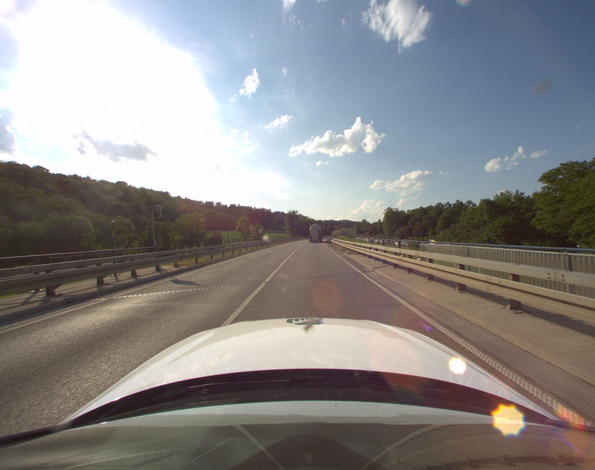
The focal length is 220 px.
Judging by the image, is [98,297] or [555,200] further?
[555,200]

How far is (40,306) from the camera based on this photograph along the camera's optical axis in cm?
493

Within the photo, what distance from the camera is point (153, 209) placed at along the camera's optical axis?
36.6ft

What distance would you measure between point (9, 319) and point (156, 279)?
13.3 ft

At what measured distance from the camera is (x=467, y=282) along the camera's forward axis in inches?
185

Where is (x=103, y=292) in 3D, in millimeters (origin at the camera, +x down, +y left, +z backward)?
(1620, 5503, -6171)

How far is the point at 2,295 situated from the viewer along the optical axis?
4534mm

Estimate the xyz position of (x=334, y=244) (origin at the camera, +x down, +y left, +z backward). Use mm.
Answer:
(1560, -4788, -32071)

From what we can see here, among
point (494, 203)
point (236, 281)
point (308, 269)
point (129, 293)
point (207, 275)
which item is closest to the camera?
point (129, 293)

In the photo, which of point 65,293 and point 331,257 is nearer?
point 65,293

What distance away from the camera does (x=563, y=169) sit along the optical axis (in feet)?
128

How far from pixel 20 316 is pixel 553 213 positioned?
55280mm

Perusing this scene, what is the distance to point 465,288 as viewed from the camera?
531 centimetres

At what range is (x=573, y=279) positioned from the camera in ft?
9.86

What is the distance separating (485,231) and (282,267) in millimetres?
70106

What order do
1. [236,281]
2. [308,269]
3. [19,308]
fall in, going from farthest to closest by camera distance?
[308,269] > [236,281] > [19,308]

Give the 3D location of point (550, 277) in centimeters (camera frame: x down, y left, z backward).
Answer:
(64, -369, -330)

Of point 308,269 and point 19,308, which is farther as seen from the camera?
point 308,269

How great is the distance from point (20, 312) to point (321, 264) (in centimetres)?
1010

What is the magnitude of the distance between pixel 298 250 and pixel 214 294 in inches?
708

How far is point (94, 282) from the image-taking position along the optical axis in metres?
7.54

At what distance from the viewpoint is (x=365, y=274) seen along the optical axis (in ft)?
29.0

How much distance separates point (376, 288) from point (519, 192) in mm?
73375
